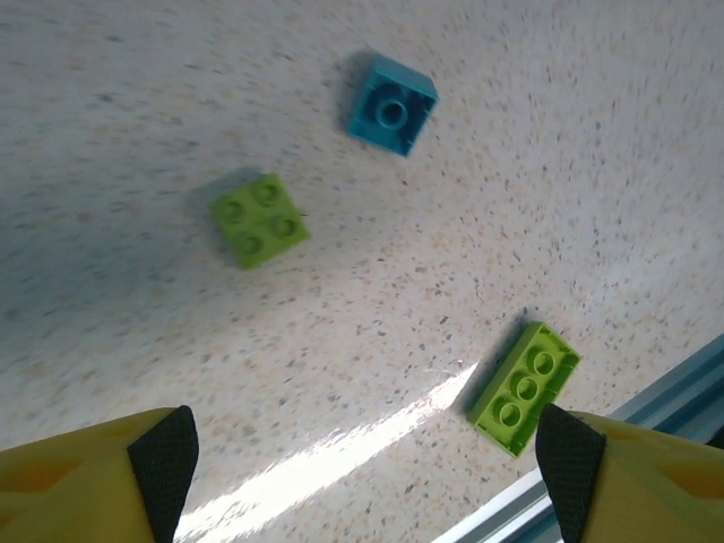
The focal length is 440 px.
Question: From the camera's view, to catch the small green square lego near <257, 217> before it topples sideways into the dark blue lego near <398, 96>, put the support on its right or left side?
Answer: Right

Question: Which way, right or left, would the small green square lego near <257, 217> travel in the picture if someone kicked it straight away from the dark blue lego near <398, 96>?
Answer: Left

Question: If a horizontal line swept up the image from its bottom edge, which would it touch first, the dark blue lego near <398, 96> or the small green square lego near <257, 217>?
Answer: The small green square lego

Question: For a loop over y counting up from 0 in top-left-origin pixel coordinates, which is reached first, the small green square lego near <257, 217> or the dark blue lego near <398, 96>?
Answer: The dark blue lego

